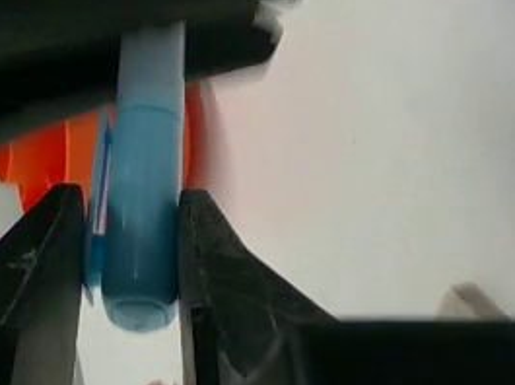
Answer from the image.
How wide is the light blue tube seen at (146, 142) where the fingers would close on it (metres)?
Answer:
0.014 m.
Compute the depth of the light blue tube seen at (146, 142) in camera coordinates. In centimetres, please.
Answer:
15.2 cm.
